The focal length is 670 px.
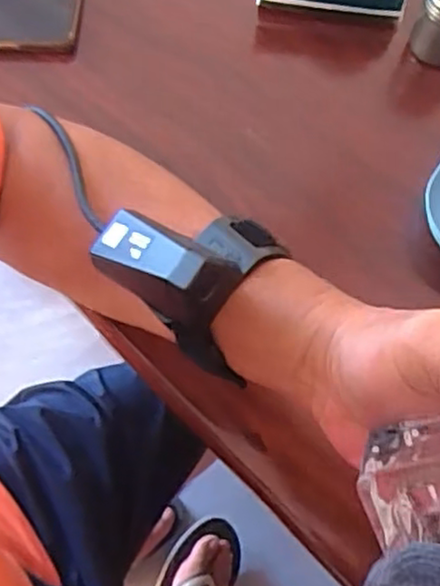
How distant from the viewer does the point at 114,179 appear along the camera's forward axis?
1.166 feet

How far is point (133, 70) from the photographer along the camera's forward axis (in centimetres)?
51.0

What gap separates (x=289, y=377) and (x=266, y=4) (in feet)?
1.179

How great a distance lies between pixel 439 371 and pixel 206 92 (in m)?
0.341

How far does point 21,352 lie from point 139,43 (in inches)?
31.27

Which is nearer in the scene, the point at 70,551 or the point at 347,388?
the point at 347,388

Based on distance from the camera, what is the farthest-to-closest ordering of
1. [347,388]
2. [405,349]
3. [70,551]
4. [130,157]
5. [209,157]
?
[70,551] > [209,157] > [130,157] > [347,388] > [405,349]

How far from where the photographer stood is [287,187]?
18.77 inches

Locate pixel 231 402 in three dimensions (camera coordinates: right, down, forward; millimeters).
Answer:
(7, 64, 417)

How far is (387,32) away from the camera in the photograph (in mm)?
543

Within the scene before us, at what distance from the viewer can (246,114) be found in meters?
0.504

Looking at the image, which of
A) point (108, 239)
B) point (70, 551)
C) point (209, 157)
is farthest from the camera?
point (70, 551)

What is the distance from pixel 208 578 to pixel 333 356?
2.668 feet

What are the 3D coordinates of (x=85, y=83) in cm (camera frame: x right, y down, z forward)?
(-10.5, -16.4, 50.3)

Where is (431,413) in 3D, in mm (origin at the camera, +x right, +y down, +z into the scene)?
(77, 43, 256)

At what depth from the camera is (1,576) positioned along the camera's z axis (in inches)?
15.69

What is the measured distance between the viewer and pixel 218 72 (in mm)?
520

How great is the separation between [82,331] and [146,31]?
747 mm

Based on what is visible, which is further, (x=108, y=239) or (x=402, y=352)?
(x=108, y=239)

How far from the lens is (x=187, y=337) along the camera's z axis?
32.2 cm

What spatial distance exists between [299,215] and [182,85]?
0.140 meters

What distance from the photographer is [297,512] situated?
1.346ft

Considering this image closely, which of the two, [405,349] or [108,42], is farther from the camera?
[108,42]
